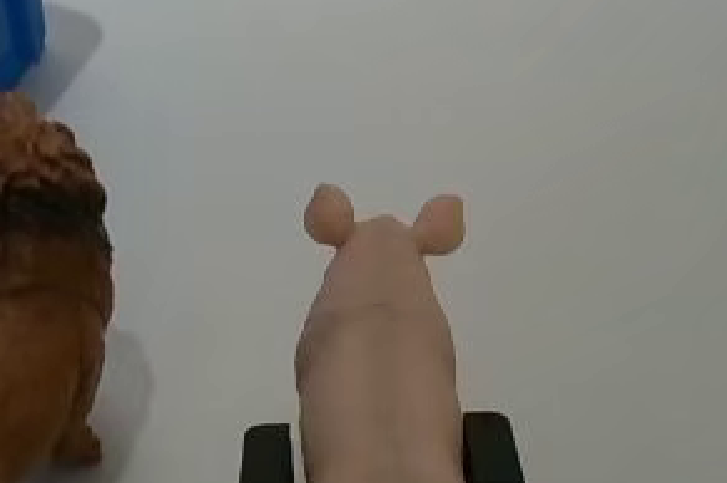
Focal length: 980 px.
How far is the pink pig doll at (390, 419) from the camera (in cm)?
16.0
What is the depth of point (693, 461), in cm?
21.8
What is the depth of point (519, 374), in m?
0.232
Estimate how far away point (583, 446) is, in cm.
21.9
